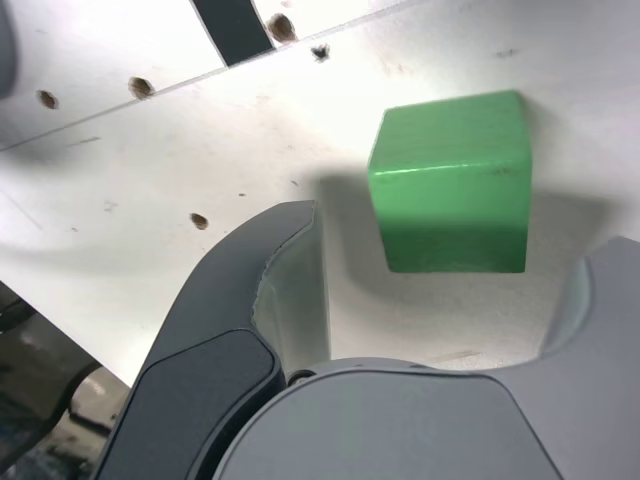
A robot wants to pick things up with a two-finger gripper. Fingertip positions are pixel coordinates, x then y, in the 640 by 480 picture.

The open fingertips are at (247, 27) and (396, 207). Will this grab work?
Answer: No

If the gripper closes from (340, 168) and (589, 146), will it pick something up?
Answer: Yes

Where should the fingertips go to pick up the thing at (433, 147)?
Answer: [[360, 175], [560, 156]]

